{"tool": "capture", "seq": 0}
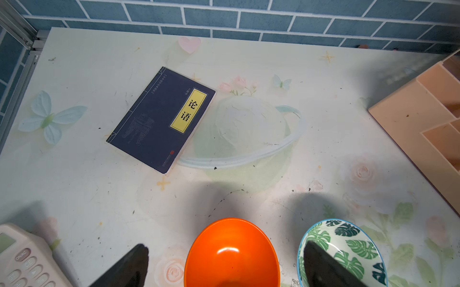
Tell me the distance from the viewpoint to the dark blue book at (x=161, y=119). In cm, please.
30.6 centimetres.

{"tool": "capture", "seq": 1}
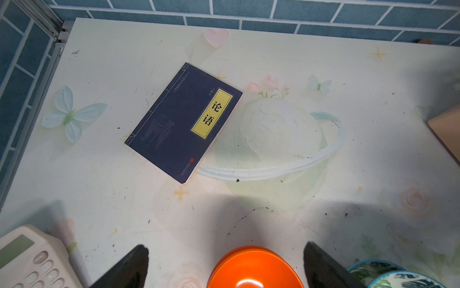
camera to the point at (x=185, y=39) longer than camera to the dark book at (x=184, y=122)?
Yes.

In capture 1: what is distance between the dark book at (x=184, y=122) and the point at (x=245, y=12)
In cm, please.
24.7 centimetres.

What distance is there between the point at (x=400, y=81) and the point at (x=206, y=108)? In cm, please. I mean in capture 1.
37.6 centimetres.

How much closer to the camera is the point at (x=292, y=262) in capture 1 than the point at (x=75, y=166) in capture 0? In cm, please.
4.1 centimetres.

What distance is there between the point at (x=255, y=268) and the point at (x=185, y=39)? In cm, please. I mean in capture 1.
39.9 centimetres.

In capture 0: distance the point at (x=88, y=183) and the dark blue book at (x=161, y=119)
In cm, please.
15.9 centimetres.

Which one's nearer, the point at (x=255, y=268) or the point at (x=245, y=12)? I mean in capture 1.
The point at (x=255, y=268).

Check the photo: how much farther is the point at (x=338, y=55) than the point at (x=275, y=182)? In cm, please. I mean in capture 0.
10.0 centimetres.

